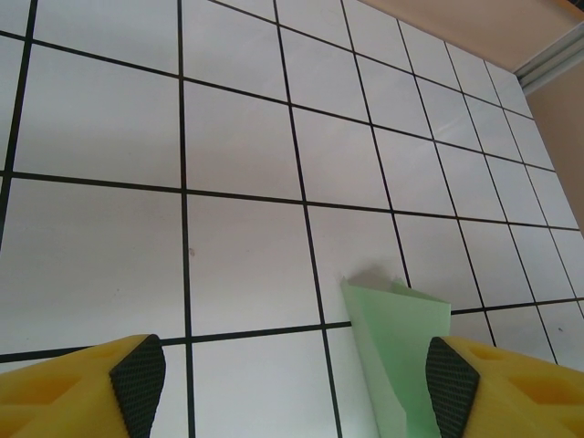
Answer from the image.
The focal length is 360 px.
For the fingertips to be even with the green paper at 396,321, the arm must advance 13.9 centimetres.
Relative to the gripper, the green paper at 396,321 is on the right.
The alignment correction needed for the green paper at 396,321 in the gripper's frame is 7.7 centimetres to the right and 11.5 centimetres down.
